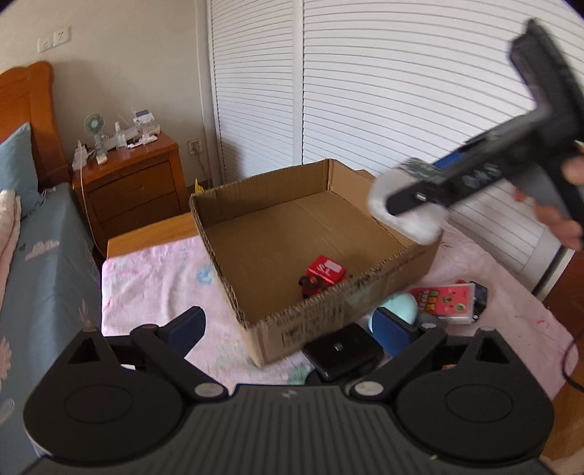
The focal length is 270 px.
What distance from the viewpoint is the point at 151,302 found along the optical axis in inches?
12.24

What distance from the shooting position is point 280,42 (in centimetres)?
72.6

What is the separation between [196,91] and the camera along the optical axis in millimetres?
1256

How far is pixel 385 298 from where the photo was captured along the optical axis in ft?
0.978

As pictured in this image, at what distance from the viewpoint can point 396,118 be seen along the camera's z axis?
554 millimetres

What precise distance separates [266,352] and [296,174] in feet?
0.978

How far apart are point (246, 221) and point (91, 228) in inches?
34.06

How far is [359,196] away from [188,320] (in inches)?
14.27

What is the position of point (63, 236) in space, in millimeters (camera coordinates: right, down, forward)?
(-656, -26, 591)

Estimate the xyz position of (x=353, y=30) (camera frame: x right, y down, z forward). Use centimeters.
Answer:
(16.0, -53.3, 50.5)

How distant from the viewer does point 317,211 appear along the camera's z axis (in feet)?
1.428

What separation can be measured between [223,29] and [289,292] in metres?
1.289

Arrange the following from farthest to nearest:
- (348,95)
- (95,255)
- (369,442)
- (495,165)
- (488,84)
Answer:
(95,255), (348,95), (488,84), (495,165), (369,442)

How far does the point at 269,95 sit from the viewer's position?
918mm

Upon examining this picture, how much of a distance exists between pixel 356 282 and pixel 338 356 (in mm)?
72

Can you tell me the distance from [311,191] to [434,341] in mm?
413

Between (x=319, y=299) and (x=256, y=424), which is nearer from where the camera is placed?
(x=256, y=424)

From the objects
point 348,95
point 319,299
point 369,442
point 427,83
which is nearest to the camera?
point 369,442

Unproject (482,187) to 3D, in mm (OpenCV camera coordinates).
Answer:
(113, -34, 127)

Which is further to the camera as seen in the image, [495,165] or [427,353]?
[495,165]

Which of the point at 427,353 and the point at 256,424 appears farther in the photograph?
the point at 427,353

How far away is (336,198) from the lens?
46.7cm

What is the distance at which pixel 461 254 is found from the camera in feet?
1.190
